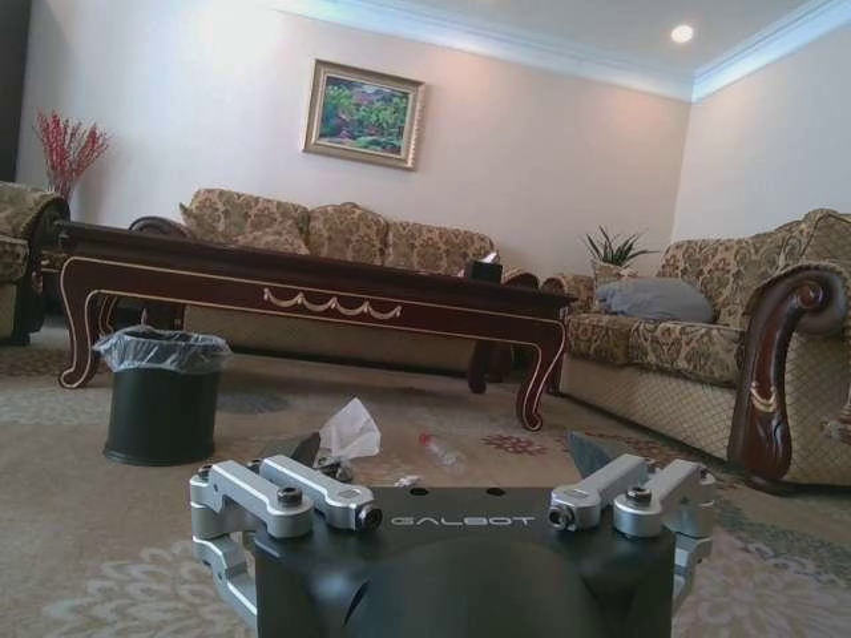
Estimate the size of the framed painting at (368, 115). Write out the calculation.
Real size ≈ 80.5 cm
Endpoints: (309, 105), (421, 124)
Size in pixels = √((421 - 309)² + (124 - 105)²) = 114 px
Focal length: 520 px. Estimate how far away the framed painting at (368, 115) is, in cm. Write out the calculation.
Distance = focal length · real size / size in pixels = 520 · 80.5 / 114 = 367.2 cm
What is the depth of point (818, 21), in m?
3.191
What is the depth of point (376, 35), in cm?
374.4
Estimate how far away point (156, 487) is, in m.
0.975
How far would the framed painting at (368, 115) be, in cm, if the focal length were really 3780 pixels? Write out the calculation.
Distance = focal length · real size / size in pixels = 3780 · 80.5 / 114 = 2669.2 cm
